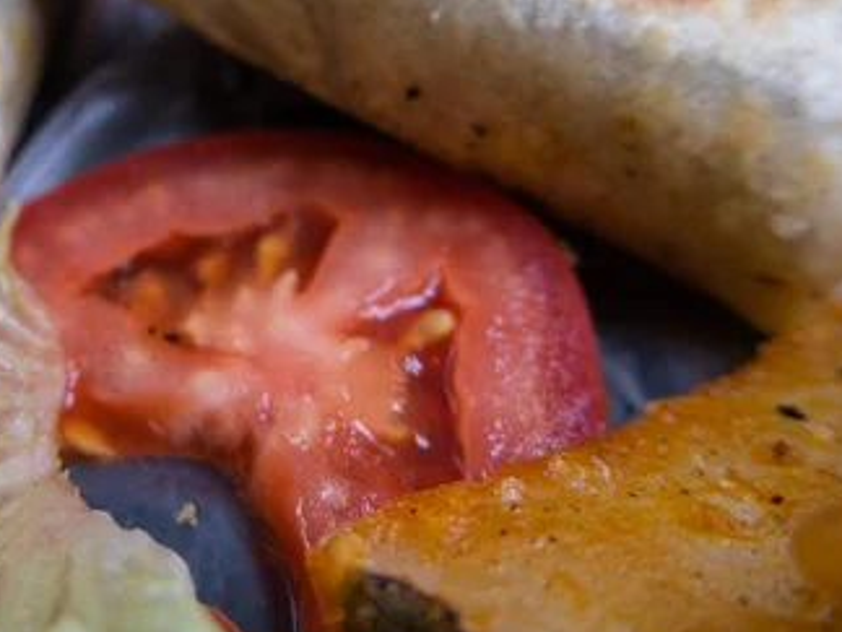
> How wide do my fingers need to spread to hold the tomato slice at (x=313, y=321) (centimetres)? Just the number.
6.0
> What distance separates the tomato slice at (x=313, y=321) from the camera (centimetres)? Just the number.
16.7
